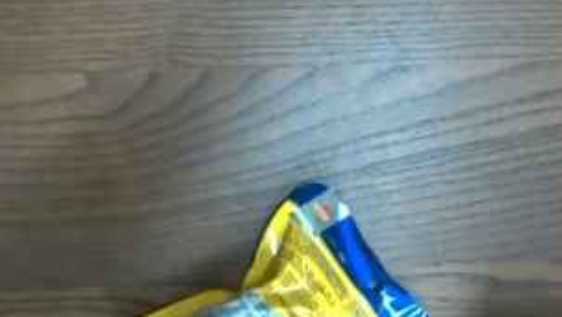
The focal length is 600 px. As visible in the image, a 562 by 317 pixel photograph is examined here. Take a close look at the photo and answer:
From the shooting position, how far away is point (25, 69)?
0.34 metres

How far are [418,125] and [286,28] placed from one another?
0.315ft

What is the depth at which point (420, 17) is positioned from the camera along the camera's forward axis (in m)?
0.36

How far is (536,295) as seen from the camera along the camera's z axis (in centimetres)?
35.8

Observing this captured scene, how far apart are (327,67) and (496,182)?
12.1 cm

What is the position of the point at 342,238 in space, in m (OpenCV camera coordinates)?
(0.034, 0.044, 0.337)

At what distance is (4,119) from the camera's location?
1.130ft

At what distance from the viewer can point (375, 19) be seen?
1.164ft

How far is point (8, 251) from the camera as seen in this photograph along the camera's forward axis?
0.34 metres

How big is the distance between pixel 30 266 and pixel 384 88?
0.749 feet

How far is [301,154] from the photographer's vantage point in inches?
13.85

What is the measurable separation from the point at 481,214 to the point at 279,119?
0.13m

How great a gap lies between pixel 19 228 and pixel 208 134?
120mm

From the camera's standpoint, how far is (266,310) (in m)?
0.32

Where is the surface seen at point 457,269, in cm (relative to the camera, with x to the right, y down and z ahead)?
(10.4, 6.6, 35.5)

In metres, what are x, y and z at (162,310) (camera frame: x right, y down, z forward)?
(-0.067, 0.086, 0.345)

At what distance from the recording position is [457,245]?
0.35 meters

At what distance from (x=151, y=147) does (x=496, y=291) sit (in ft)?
0.72
